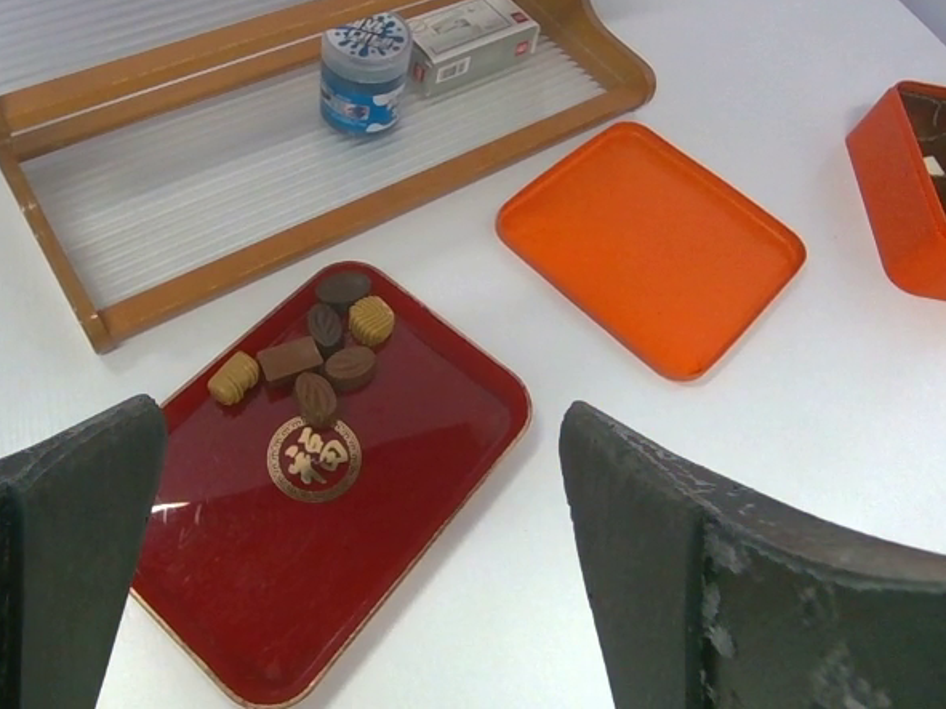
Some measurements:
Input: Suppose someone pokes the orange lid so it slides right in the picture; does it go toward the centre or away from the centre of the frame?
Output: Away from the centre.
Input: Would the orange lid survive a crop that discards the right half of the image?
Output: No.
